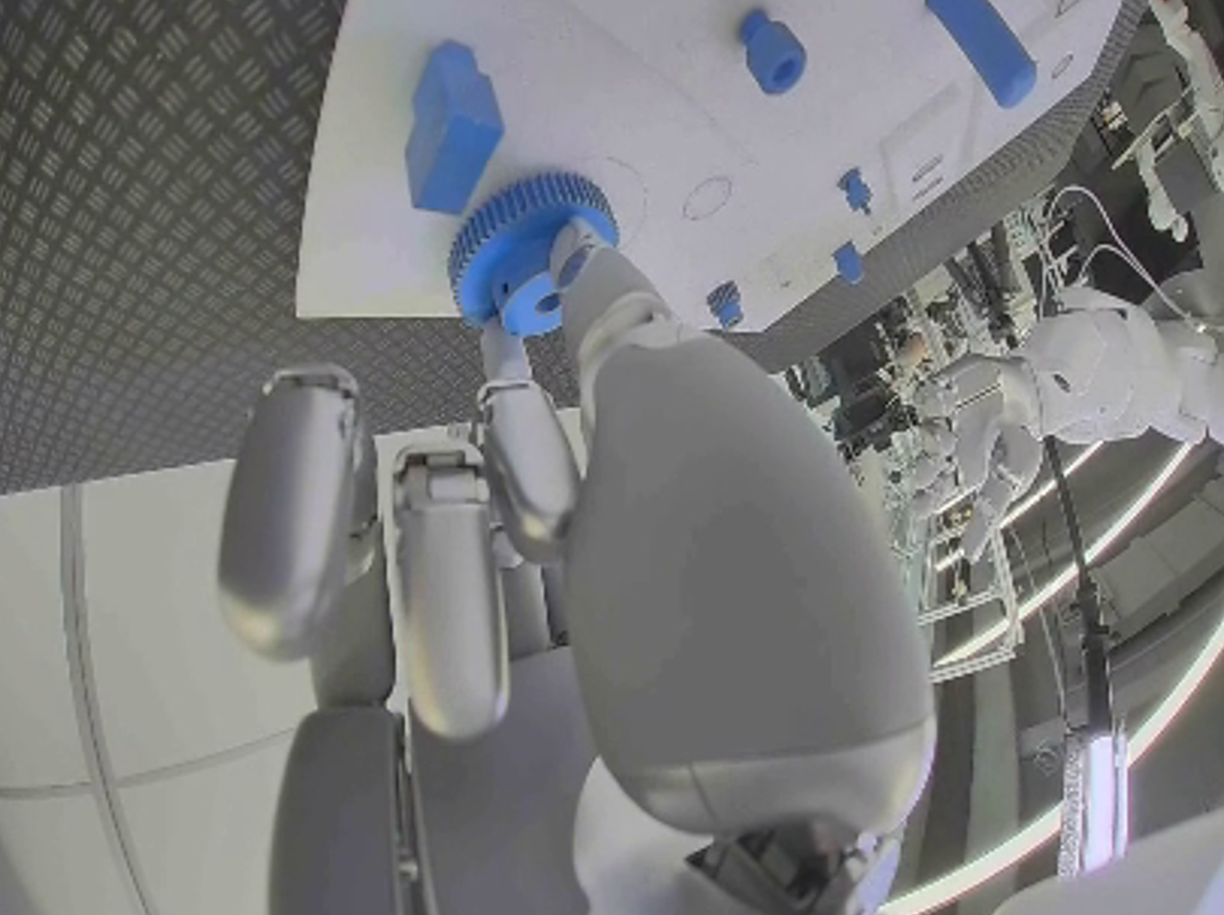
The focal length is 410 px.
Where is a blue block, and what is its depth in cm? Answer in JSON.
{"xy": [454, 128], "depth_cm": 6.4}
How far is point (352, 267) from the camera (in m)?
0.113
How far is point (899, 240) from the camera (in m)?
0.343
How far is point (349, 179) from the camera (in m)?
0.087
